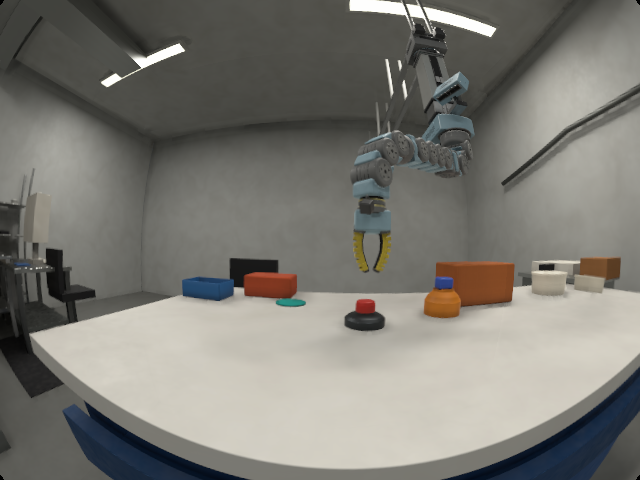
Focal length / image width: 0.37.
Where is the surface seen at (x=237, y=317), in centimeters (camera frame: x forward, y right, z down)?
(56.9, -21.2, 20.0)

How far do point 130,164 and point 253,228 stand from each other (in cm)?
306.0

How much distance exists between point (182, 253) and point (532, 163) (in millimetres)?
5742

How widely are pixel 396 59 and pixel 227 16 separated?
2045mm

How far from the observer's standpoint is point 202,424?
17.0cm

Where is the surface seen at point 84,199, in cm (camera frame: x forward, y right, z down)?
(258.7, -396.6, -68.2)

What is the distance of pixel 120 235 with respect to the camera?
3540 millimetres

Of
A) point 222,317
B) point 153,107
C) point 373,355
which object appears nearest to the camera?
point 373,355

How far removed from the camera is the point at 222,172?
4114 mm

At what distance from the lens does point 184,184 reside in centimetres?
417.3

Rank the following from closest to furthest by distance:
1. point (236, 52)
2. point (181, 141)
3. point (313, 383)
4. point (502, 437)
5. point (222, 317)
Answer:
point (502, 437)
point (313, 383)
point (222, 317)
point (236, 52)
point (181, 141)

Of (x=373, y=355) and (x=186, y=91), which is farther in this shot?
(x=186, y=91)

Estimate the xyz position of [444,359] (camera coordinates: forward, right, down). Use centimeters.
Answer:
(32.7, 20.8, 19.9)

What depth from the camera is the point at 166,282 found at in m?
4.126

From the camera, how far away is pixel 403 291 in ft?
12.436

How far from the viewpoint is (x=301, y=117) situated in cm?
393.5

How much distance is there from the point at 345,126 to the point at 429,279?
10.102 feet

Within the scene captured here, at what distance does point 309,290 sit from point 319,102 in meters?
3.108

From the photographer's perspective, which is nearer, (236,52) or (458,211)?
(236,52)

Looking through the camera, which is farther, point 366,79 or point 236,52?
point 366,79

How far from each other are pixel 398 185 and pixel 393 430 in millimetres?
4058

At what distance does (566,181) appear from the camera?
142.1 cm

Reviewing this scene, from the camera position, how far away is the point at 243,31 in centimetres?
183.8
